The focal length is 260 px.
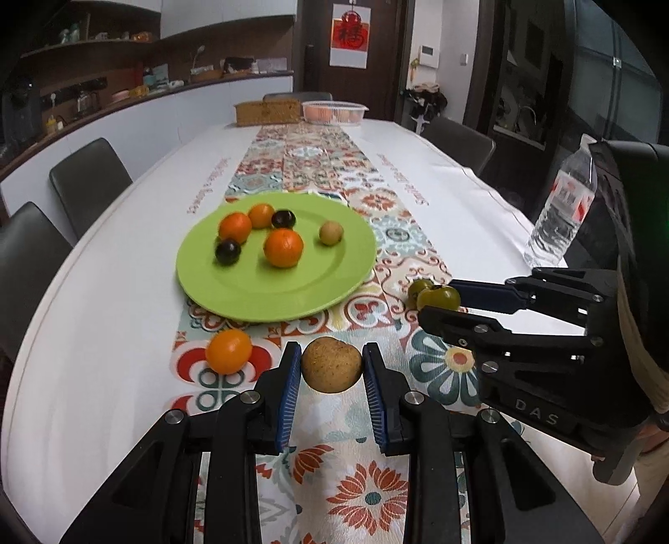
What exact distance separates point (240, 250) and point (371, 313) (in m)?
0.15

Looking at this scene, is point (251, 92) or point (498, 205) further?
point (251, 92)

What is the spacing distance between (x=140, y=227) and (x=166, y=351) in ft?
0.85

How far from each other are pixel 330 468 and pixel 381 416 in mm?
106

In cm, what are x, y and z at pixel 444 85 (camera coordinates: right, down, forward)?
(96.2, -168.5, 154.4)

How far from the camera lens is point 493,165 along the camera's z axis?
168.4 centimetres

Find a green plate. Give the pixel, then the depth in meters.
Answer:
[251, 293], 0.232 meters

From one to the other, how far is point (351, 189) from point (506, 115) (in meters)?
2.77

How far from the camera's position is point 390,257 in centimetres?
29.2

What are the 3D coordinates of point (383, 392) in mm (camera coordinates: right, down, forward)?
(18, 37, 81)

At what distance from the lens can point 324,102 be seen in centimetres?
94.5

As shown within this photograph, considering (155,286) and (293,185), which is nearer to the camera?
(155,286)

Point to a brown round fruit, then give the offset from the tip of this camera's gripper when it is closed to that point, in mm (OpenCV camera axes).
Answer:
[331, 365], offset (0, 0, -24)

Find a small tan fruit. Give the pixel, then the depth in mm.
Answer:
(331, 232), 279 mm

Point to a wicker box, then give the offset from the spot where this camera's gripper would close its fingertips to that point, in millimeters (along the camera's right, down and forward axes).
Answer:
[267,112], offset (-245, -693, 677)

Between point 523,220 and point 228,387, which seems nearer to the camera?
point 228,387

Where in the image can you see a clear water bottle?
[562, 209]

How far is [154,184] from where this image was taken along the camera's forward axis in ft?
1.46

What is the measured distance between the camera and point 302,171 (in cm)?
46.6

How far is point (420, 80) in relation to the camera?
166.1cm

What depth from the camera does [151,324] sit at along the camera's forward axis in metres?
0.21

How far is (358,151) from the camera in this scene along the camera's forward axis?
592 millimetres

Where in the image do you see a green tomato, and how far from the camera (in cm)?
(439, 298), 15.8 cm
